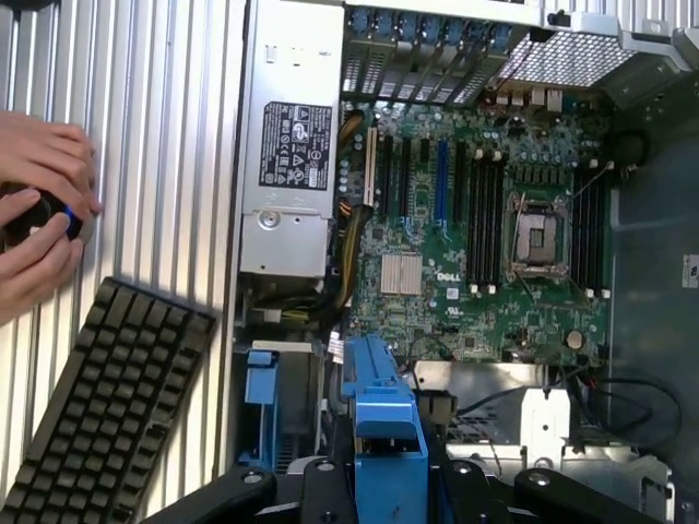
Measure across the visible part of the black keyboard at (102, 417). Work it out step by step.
Real size ≈ 12.4 cm
Endpoints: (52, 395), (163, 444)
Size in the image = √((163 - 52)² + (444 - 395)²) = 121 px
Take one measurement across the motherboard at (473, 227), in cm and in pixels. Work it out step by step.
Real size ≈ 28.6 cm
Endpoints: (472, 108), (475, 360)
Size in the image = √((475 - 472)² + (360 - 108)²) = 252 px
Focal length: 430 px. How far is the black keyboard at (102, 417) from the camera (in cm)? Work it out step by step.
Distance = focal length · real size / size in the image = 430 · 12.4 / 121 = 44.1 cm
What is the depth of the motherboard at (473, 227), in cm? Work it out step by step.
Distance = focal length · real size / size in the image = 430 · 28.6 / 252 = 48.8 cm
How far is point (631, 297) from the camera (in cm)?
46.3
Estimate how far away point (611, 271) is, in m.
0.494
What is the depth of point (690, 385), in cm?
38.3
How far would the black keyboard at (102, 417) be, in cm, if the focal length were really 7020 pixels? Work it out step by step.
Distance = focal length · real size / size in the image = 7020 · 12.4 / 121 = 719.4 cm
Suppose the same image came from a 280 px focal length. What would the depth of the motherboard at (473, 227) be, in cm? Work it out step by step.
Distance = focal length · real size / size in the image = 280 · 28.6 / 252 = 31.8 cm
